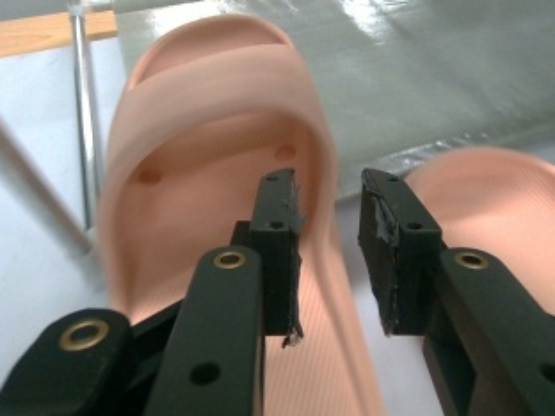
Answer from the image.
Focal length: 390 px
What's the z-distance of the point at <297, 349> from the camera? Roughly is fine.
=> 0.16 meters
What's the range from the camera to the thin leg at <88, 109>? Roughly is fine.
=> 0.25 meters
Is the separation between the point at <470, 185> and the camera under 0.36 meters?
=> yes
